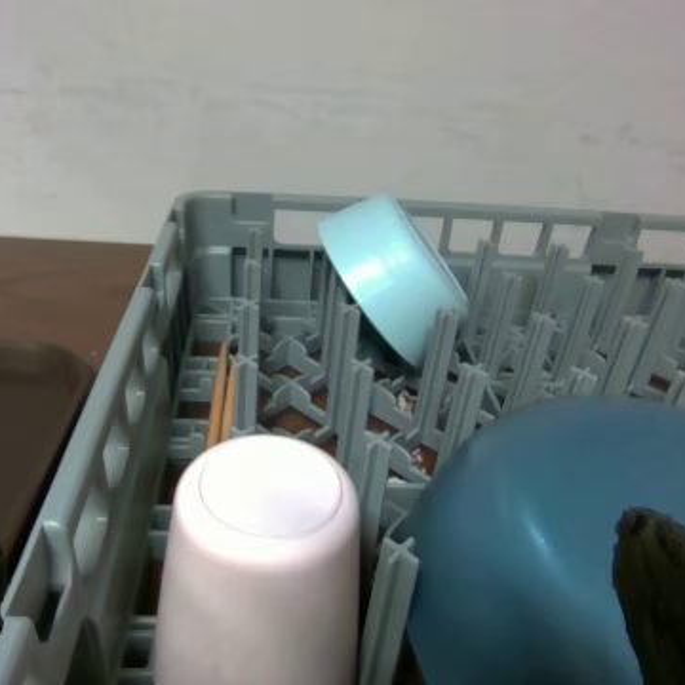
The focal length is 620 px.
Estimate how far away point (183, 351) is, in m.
0.413
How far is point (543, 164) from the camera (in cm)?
57.7
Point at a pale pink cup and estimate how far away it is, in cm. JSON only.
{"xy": [259, 581], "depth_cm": 16.8}
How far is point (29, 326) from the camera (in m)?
0.466
